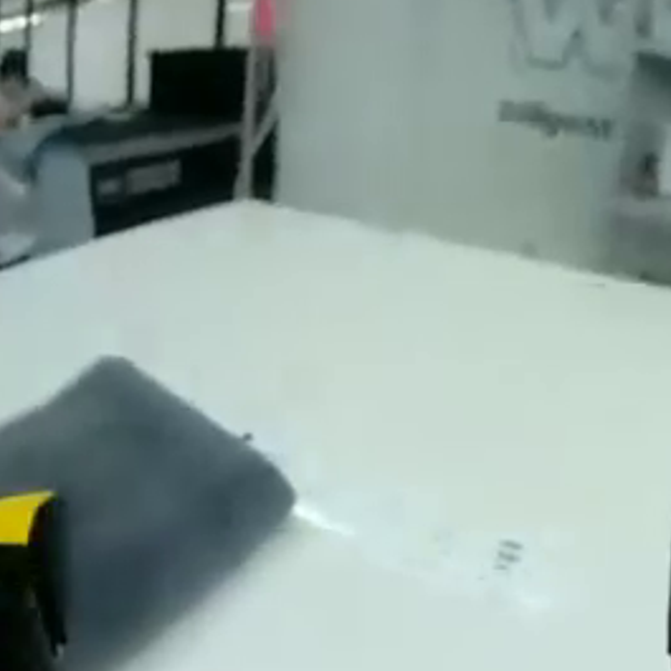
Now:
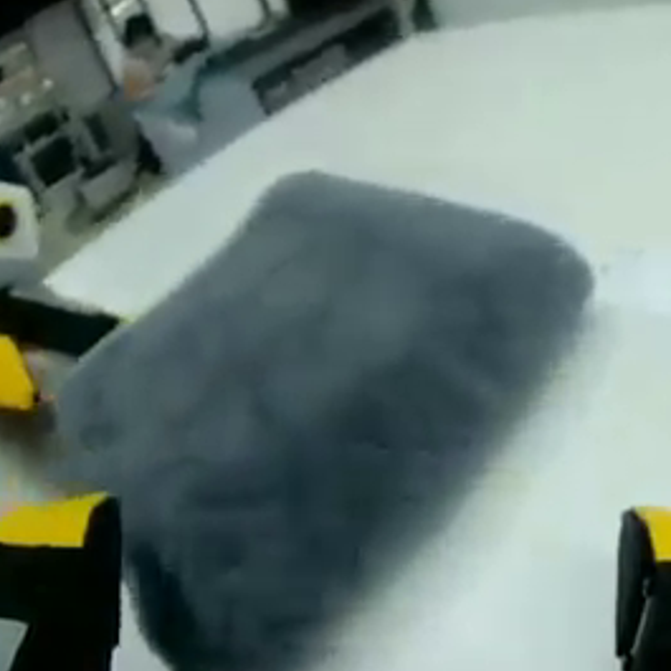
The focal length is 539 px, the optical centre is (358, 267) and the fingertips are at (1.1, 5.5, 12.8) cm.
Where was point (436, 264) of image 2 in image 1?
[193, 469]
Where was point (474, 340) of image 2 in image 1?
[205, 527]
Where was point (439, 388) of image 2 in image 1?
[177, 552]
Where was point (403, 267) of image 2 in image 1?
[172, 463]
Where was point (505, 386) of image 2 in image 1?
[215, 560]
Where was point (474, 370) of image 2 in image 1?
[199, 545]
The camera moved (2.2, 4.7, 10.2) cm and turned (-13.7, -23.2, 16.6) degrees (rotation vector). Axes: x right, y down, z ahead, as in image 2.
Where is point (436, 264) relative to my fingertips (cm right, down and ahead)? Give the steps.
Match in image 1: (193, 469)
Lens distortion: too large to triangulate
Depth by eye ≈ 19.5 cm
Right of the camera = (x - centre x) · depth / focal length = (436 - 358) · 19.5 / 539 = 2.8 cm
Down from the camera = (y - centre y) · depth / focal length = (264 - 267) · 19.5 / 539 = -0.1 cm
Offset = (right, down, depth) - fingertips = (2.8, -0.1, 19.5) - (1.1, 5.5, 12.8) = (1.7, -5.6, 6.7) cm
Between the fingers? no
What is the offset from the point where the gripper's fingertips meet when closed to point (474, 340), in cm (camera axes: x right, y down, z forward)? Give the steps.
Match in image 1: (205, 527)
Lens distortion: too large to triangulate
Depth by eye ≈ 16.9 cm
Right of the camera = (x - centre x) · depth / focal length = (474 - 358) · 16.9 / 539 = 3.6 cm
Down from the camera = (y - centre y) · depth / focal length = (340 - 267) · 16.9 / 539 = 2.3 cm
Offset = (right, down, depth) - fingertips = (3.6, 2.3, 16.9) - (1.1, 5.5, 12.8) = (2.5, -3.2, 4.1) cm
Between the fingers? no
